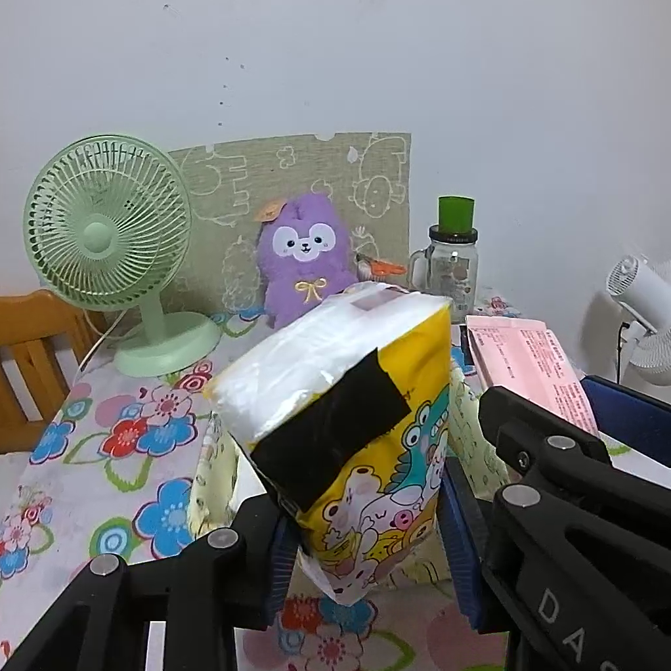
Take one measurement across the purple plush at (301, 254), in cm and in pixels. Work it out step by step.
Real size ≈ 13.9 cm
Edges: (264, 276), (345, 229)
Size in pixels = sqrt((345 - 264)^2 + (276 - 229)^2) = 94 px
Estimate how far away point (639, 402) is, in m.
0.113
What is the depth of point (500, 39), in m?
0.509
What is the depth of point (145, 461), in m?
0.357
